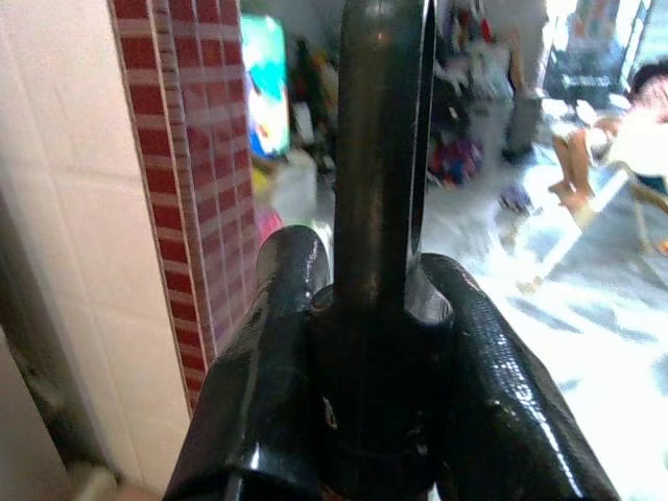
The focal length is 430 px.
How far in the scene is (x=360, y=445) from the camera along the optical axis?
0.207ft

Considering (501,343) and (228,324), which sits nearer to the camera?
(501,343)

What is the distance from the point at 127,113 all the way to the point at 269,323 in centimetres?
54.1

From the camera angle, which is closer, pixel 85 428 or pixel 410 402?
pixel 410 402

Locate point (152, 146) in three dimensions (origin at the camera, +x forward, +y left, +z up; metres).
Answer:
(0.522, 0.224, 0.126)

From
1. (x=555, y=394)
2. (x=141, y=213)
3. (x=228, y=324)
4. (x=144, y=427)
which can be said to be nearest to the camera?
(x=555, y=394)

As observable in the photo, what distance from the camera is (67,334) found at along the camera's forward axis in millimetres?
791

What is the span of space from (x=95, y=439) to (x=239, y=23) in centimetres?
88.9

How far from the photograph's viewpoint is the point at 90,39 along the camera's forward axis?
49.0cm

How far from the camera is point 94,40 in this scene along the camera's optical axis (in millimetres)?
488

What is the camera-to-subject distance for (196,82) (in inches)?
20.81

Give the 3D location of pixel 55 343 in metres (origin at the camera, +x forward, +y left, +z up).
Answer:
(0.820, 0.541, -0.185)

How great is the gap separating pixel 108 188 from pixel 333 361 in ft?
2.024

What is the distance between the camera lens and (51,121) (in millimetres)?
572

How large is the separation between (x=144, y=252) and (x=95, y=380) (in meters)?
0.380

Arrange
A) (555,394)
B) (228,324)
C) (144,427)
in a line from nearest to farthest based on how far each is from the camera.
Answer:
1. (555,394)
2. (228,324)
3. (144,427)

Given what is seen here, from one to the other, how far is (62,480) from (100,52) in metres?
0.792

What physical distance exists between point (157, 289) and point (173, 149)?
0.226 metres

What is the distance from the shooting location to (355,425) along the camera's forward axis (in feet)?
0.204

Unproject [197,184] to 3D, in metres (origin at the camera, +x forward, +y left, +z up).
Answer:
(0.558, 0.181, 0.085)

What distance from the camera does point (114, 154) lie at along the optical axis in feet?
1.814

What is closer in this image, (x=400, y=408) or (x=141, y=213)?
(x=400, y=408)

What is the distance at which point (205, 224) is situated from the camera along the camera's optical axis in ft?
1.925
